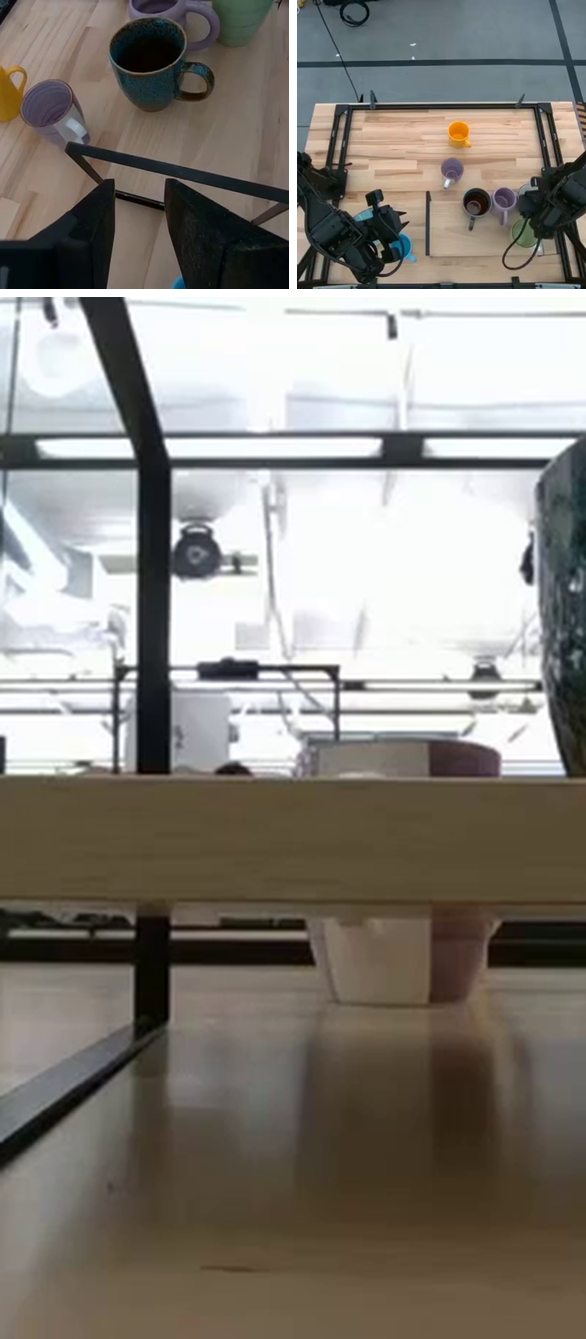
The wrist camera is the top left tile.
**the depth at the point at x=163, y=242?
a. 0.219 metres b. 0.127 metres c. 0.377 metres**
c

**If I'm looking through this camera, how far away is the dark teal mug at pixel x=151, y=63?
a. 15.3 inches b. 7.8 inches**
a

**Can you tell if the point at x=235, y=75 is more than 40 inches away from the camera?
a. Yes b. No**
b

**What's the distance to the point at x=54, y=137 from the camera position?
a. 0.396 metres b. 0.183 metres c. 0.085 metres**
a

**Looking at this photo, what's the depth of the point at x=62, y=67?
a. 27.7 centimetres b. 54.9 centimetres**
b

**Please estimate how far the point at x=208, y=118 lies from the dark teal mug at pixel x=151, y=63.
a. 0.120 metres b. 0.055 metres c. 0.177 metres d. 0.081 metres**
a

